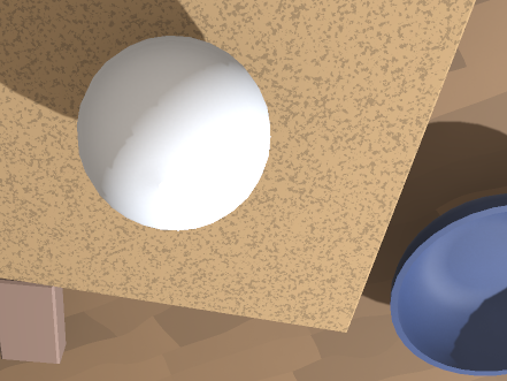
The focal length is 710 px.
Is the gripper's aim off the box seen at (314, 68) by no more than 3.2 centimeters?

yes

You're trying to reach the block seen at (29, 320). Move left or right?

left

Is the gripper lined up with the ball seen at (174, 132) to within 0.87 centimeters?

no

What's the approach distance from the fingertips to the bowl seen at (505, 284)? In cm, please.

19.1 centimeters

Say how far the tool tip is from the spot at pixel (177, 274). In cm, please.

17.5 centimeters

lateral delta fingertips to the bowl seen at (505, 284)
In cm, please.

11.8 centimeters right

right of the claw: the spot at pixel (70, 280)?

no

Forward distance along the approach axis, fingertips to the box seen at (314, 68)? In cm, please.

14.1 centimeters

